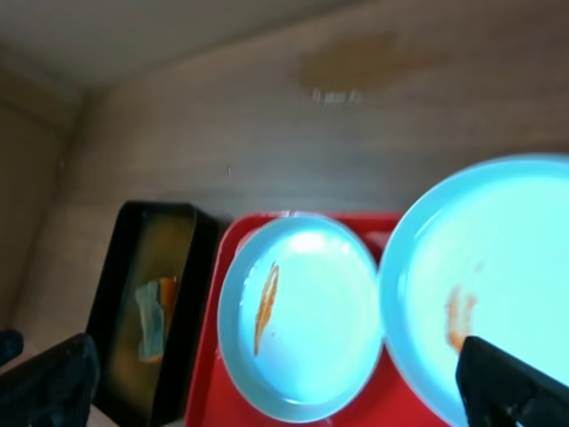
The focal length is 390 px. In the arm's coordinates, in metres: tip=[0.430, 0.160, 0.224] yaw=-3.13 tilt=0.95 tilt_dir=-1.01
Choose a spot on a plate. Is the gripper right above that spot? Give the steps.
Plate: pixel (522, 259)
Where the gripper would land: (473, 350)
Offset right in the image ≈ 0.042 m
Offset up in the image ≈ 0.060 m
Image right, in the arm's axes = (cos(yaw), sin(yaw)) = (cos(-3.13), sin(-3.13)) = (-1.000, -0.012)
Image up, in the arm's axes = (-sin(yaw), cos(yaw)) = (0.012, -1.000)
Move = offset right × image right + offset up × image up = 0.042 × (-1.000, -0.012) + 0.060 × (0.012, -1.000) = (-0.041, -0.061) m
Goal = tip + move = (0.430, 0.160) + (-0.041, -0.061) = (0.389, 0.099) m
Distance to move = √((-0.041)² + (-0.061)²) = 0.073 m
Lined up (within 0.02 m)? 0.073 ≥ 0.02, so no
